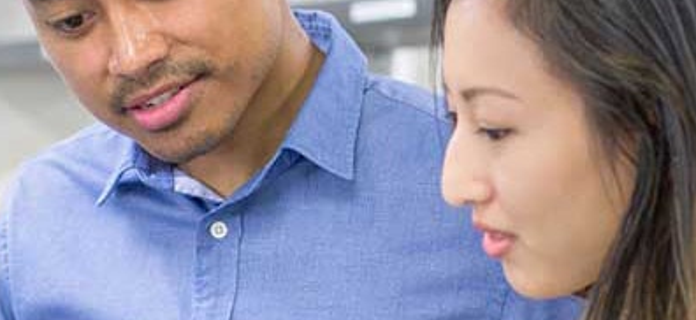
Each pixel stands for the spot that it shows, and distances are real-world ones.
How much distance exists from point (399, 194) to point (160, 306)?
232 millimetres

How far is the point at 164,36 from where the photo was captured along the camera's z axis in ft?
3.67

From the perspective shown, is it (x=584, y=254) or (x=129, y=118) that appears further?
(x=129, y=118)

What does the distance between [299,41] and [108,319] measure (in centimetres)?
30

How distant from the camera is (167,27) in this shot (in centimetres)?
112

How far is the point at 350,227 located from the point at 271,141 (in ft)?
0.35

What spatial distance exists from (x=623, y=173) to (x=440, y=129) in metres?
0.38

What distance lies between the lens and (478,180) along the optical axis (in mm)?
921

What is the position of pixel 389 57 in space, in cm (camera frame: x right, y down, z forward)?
(6, -15, 213)

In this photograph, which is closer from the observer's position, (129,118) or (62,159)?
(129,118)

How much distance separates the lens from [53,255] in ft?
4.36

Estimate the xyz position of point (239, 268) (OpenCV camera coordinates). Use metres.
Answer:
(-0.09, 0.09, 1.24)

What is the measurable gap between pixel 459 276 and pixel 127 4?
36 cm

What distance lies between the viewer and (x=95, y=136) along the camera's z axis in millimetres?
1408

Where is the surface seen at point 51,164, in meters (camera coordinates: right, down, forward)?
(-0.29, 0.00, 1.39)

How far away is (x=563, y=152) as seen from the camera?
2.91ft

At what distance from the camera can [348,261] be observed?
1.23 meters

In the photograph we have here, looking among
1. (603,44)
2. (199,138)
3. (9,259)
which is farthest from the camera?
(9,259)

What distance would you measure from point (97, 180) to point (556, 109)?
59 cm

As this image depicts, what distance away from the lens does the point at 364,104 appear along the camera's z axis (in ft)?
4.24

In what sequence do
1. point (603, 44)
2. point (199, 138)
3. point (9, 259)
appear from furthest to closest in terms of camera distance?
point (9, 259), point (199, 138), point (603, 44)

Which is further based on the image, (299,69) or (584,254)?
(299,69)

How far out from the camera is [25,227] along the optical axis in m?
1.37
